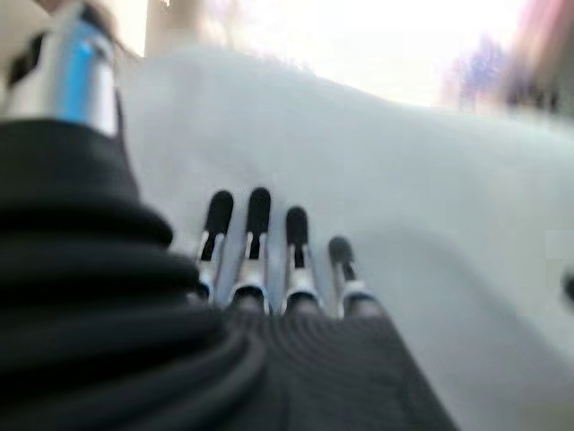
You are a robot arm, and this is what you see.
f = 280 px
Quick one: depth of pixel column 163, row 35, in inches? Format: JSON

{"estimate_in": 90.7}

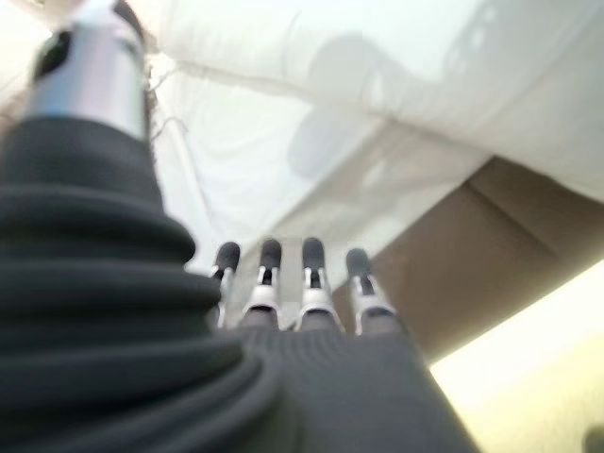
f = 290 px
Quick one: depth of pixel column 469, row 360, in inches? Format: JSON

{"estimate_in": 17.7}

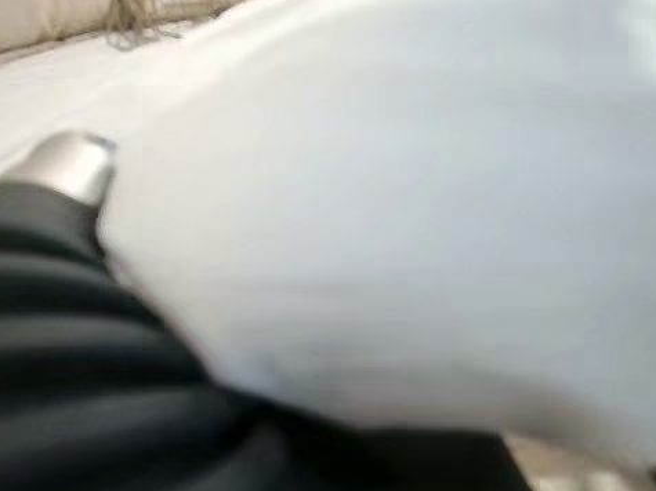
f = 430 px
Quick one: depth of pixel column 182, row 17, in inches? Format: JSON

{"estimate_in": 35.5}

